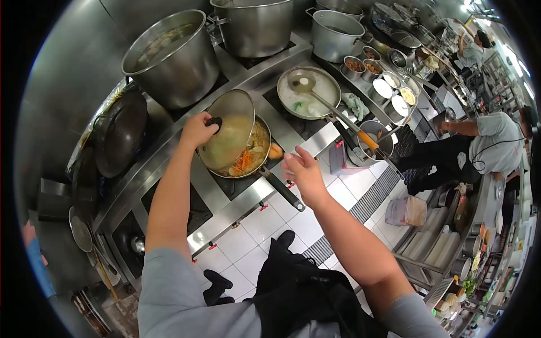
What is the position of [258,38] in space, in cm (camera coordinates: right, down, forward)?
(-9.5, -58.4, 62.9)

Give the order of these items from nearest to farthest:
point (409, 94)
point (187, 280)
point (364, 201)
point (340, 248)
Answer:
point (187, 280)
point (340, 248)
point (409, 94)
point (364, 201)

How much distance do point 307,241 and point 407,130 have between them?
1665 mm

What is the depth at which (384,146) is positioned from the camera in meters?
0.99

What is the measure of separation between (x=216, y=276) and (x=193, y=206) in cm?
94.3

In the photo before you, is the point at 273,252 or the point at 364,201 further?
the point at 364,201

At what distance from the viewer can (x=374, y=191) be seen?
1.48 metres

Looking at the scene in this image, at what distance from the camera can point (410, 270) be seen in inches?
38.93

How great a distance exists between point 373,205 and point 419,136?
1.11 m

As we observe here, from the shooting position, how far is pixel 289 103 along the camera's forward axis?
0.70m

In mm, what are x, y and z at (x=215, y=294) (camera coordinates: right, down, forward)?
(-483, 964, 984)

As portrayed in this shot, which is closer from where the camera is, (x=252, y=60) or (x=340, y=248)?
(x=340, y=248)

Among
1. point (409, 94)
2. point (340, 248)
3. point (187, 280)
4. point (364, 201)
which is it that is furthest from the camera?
point (364, 201)

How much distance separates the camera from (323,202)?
349 mm

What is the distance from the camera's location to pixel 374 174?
4.922ft

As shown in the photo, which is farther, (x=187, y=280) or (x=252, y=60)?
(x=252, y=60)

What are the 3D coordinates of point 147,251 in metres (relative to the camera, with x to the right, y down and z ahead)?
(-0.259, 0.166, 0.236)

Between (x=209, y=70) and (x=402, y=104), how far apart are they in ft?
3.05

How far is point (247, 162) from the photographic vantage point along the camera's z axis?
2.166 feet

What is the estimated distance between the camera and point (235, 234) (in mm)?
1327

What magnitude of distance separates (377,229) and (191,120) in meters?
1.72

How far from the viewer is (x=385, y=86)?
68.4 cm

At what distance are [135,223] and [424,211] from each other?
2075mm
